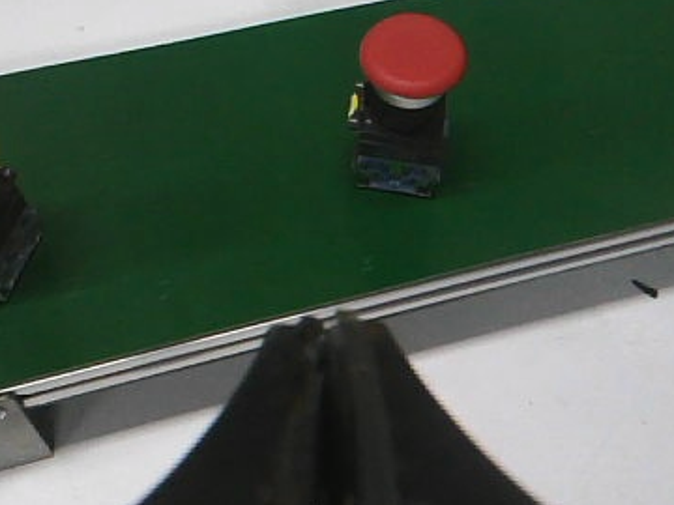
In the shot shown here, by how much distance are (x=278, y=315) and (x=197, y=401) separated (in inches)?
3.16

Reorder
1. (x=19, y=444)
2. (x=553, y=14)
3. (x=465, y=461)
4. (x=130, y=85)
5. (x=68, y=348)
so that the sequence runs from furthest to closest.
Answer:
(x=553, y=14) > (x=130, y=85) > (x=19, y=444) > (x=68, y=348) > (x=465, y=461)

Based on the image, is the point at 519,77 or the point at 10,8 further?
the point at 10,8

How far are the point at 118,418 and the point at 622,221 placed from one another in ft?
0.75

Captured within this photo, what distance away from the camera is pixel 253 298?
357 mm

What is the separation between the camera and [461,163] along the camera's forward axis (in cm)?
38.9

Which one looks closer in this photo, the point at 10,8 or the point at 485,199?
the point at 485,199

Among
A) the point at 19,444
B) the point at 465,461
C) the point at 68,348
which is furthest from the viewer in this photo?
the point at 19,444

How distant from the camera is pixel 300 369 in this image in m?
0.10

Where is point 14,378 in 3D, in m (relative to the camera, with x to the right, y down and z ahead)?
(-0.117, 0.045, 0.338)

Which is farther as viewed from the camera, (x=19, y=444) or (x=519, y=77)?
(x=519, y=77)

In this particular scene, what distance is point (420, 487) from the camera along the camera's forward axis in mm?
80

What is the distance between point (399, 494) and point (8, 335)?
29.7cm

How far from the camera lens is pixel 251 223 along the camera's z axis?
373 mm

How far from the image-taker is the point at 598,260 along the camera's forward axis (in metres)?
0.39

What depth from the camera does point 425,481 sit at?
0.266ft

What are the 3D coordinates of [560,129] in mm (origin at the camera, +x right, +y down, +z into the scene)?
(97, -53, 399)

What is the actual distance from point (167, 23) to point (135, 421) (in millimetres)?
230

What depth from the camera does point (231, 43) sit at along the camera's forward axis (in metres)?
0.42

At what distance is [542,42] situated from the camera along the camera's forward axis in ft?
1.39

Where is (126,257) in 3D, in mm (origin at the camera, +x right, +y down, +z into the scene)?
(-83, 2, 364)

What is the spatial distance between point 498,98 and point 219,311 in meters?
0.16
